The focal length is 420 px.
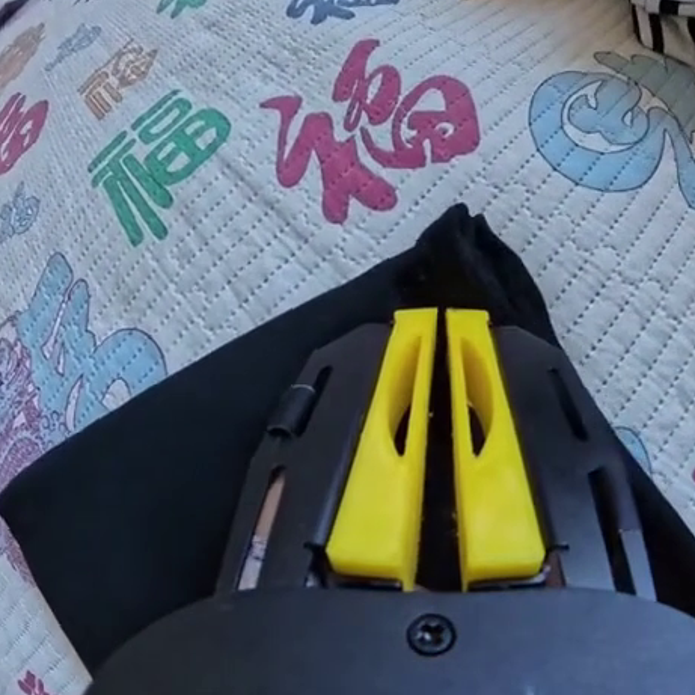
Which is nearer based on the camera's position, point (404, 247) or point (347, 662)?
point (347, 662)

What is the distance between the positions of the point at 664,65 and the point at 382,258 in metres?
0.256

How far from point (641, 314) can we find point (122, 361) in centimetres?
27.9

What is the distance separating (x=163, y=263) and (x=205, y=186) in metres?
0.052

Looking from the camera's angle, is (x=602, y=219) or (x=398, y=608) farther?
(x=602, y=219)

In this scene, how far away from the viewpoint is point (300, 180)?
0.748 feet

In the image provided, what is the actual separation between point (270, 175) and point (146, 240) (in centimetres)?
8.6

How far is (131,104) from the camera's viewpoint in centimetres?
28.2

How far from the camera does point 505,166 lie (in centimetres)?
20.4

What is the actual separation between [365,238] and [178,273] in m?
0.109

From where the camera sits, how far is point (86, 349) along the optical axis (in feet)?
0.779

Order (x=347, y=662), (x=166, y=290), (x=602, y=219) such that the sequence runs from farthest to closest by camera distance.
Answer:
(x=166, y=290) > (x=602, y=219) > (x=347, y=662)

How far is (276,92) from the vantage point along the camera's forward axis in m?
0.249

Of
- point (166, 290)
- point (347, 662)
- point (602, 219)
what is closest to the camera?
point (347, 662)

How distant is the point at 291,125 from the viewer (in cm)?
23.9

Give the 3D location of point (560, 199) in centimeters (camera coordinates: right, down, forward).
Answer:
(11.0, -7.7, 19.4)

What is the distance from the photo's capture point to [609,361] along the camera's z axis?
173 mm

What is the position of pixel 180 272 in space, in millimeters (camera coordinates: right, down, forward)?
(-96, -40, 232)

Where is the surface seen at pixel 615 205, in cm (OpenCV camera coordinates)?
(14.2, -7.5, 18.6)

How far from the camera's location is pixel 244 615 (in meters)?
0.056

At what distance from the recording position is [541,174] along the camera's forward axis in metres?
0.199

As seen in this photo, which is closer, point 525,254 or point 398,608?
point 398,608

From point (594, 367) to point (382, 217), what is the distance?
0.130 meters
